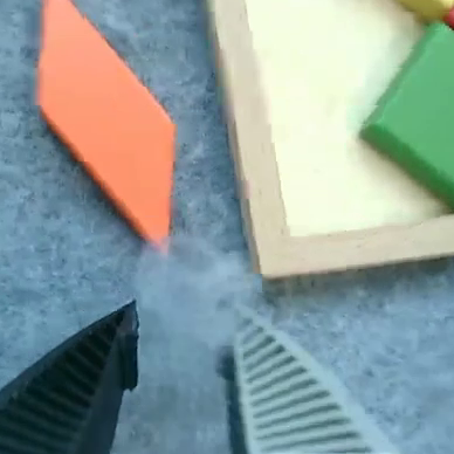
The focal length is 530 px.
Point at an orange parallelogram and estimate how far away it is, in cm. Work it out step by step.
Pixel: (108, 118)
Opposite edges: (67, 144), (141, 83)
Size in the image = √((141 − 67)² + (144 − 83)²) = 96 px
Real size ≈ 2.4 cm
Depth = focal length × real size / size in the image = 530 × 2.4 / 96 = 13.2 cm
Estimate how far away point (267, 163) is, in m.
0.132
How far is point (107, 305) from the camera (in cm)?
13.6
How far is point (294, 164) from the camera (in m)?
0.140
